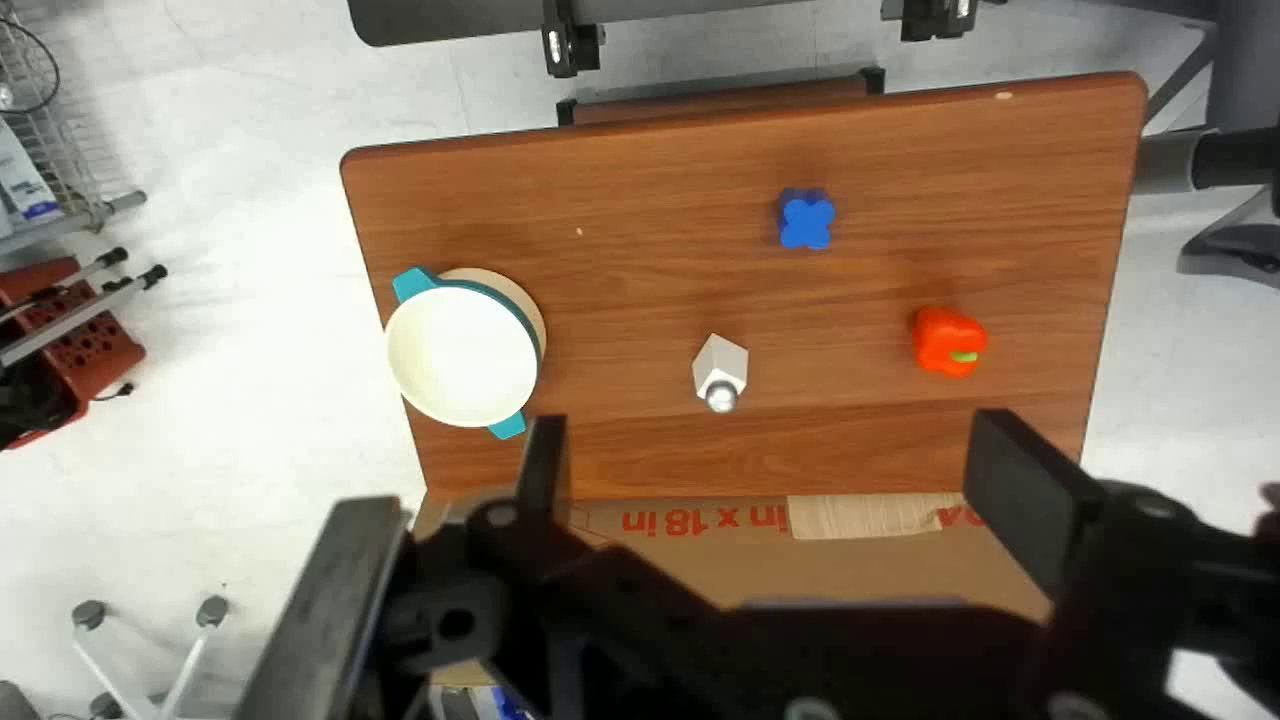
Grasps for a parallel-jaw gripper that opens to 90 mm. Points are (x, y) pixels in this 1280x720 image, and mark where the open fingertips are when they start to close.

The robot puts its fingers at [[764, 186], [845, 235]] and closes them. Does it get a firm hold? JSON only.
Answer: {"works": true}

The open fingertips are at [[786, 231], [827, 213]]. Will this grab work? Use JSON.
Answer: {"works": false, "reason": "too_narrow"}

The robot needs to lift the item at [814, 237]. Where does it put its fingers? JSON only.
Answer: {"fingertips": [[766, 213], [842, 212]]}

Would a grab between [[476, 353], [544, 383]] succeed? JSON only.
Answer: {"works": true}

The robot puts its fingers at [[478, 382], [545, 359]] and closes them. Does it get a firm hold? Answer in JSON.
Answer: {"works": false, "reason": "too_narrow"}

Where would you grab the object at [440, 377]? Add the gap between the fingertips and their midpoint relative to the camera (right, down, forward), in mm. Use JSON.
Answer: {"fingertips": [[478, 349], [543, 392]], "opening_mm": 65, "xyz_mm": [-110, 8, 622]}

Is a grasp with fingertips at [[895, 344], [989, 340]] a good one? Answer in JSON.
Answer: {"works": true}

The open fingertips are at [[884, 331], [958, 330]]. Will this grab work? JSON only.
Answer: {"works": false, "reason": "finger_hits_object"}

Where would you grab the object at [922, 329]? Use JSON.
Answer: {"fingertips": [[891, 325], [997, 339]]}

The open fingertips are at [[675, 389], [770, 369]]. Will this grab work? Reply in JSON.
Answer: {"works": true}

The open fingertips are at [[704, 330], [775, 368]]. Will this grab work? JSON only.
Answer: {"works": false, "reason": "misses"}

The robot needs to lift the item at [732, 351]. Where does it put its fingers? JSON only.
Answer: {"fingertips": [[685, 374], [758, 376]]}

